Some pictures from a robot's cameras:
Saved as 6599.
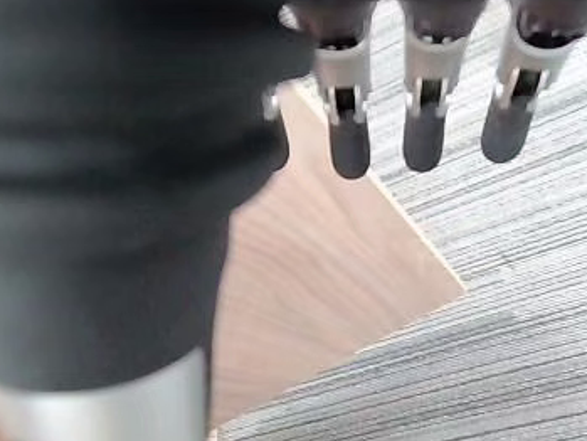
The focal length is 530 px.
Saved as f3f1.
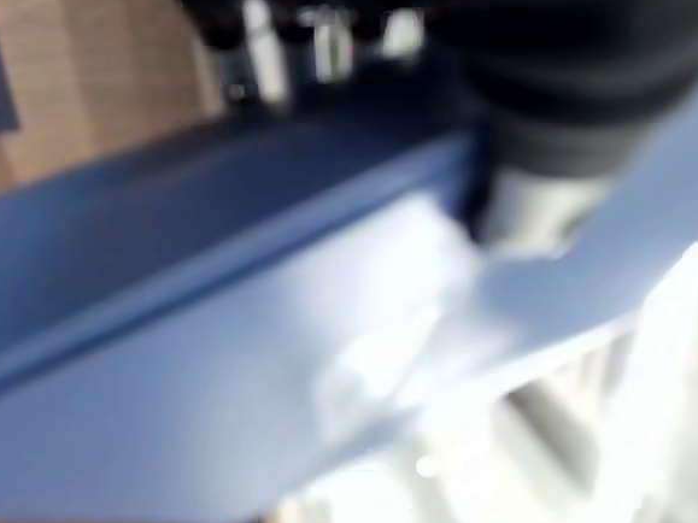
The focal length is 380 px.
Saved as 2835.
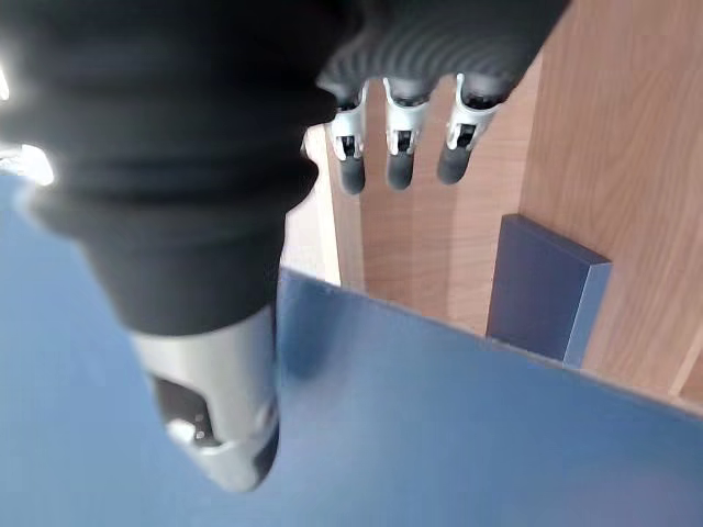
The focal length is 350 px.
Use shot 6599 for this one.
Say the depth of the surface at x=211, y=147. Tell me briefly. Somewhere near 6.5 centimeters.
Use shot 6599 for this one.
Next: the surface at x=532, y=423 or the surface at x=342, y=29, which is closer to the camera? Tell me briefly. The surface at x=342, y=29 is in front.
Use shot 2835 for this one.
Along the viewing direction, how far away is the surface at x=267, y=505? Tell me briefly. I'd estimate 10.6 centimeters.
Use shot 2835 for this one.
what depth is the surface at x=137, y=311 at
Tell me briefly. I'd say 7.0 centimeters.
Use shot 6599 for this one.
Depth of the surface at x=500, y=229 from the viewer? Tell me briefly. 77.6 centimeters, roughly.
